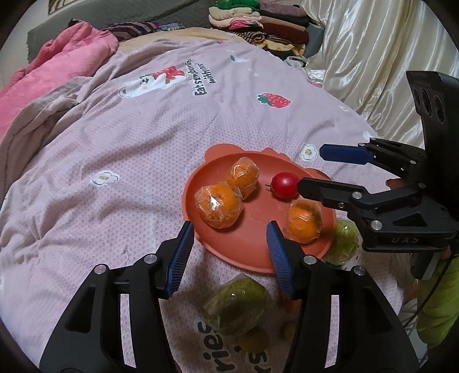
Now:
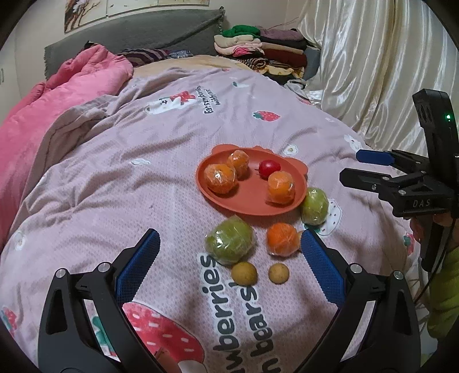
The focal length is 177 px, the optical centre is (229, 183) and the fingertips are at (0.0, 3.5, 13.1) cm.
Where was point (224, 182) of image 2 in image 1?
[225, 217]
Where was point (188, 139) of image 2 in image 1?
[172, 137]
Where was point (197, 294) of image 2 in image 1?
[198, 362]
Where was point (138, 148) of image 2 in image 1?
[102, 156]
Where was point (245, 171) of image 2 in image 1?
[253, 189]
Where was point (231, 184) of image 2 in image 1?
[234, 217]
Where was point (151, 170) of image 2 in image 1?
[119, 195]
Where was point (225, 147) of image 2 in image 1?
[223, 150]
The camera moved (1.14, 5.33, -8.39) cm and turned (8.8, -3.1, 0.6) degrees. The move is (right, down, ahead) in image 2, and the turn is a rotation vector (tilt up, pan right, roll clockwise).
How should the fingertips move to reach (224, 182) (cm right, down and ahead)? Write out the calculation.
Same point in image 1: (225, 217)
Lens distortion: small
With the camera's turn undone = (225, 217) rotated by (-8.8, 3.1, -0.6) degrees = (235, 246)
Disparity in y = 246 - 182 = 64 px
Pixels from centre = 246 - 183 = 63 px
Depth = (focal length * move down - pixels from centre * move ahead) / disparity = (177 * 5.33 - 63 * (-8.39)) / 64 = (943.41 - (-528.57)) / 64 = 1471.98 / 64 = 23.0 cm
Right of the camera = (x - centre x) * depth / focal length = (224 - 229) * 23.0 / 177 = -0.6 cm
Down from the camera = (y - centre y) * depth / focal length = (182 - 183) * 23.0 / 177 = -0.1 cm
Offset = (right, down, depth) - fingertips = (-0.6, -0.1, 23.0) - (0.0, 3.5, 13.1) = (-0.6, -3.6, 9.9) cm
Would the fingertips close on that exact spot? no
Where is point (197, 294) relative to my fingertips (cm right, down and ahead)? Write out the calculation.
Same point in image 1: (198, 362)
Lens distortion: too large to triangulate
Depth: about 14.7 cm
Right of the camera: about -3.1 cm
Down from the camera: about 11.0 cm
Offset = (right, down, depth) - fingertips = (-3.1, 11.0, 14.7) - (0.0, 3.5, 13.1) = (-3.1, 7.5, 1.6) cm
Would the fingertips close on that exact spot? no
